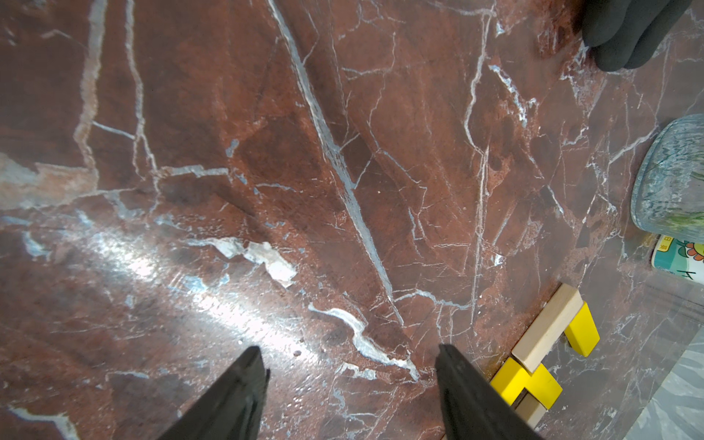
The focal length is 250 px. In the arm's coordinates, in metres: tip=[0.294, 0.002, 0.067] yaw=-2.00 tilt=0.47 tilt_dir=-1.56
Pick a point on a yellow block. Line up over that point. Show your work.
Yellow block: pixel (580, 332)
Spot straight below the gripper: (311, 285)
Offset right in the image ≈ 0.302 m
Offset up in the image ≈ -0.118 m
Image right, in the arm's axes = (cos(yaw), sin(yaw)) = (cos(-2.00), sin(-2.00)) = (-0.416, -0.909)
Image up, in the arm's axes = (-sin(yaw), cos(yaw)) = (0.909, -0.416)
Move = offset right × image right + offset up × image up = 0.302 × (-0.416, -0.909) + (-0.118) × (0.909, -0.416) = (-0.233, -0.225) m
Goal = tip + move = (0.294, 0.002) + (-0.233, -0.225) = (0.061, -0.223) m
Distance to move = √((-0.233)² + (-0.225)²) = 0.324 m
Lined up before moving (within 0.02 m)? 0.324 ≥ 0.02, so no
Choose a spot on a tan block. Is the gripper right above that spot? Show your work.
Tan block: pixel (563, 306)
Spot straight below the gripper: (311, 285)
Offset right in the image ≈ 0.254 m
Offset up in the image ≈ -0.074 m
Image right, in the arm's axes = (cos(yaw), sin(yaw)) = (cos(-2.00), sin(-2.00)) = (-0.416, -0.909)
Image up, in the arm's axes = (-sin(yaw), cos(yaw)) = (0.909, -0.416)
Move = offset right × image right + offset up × image up = 0.254 × (-0.416, -0.909) + (-0.074) × (0.909, -0.416) = (-0.173, -0.200) m
Goal = tip + move = (0.294, 0.002) + (-0.173, -0.200) = (0.121, -0.198) m
Distance to move = √((-0.173)² + (-0.200)²) = 0.264 m
Lined up (within 0.02 m)? 0.264 ≥ 0.02, so no
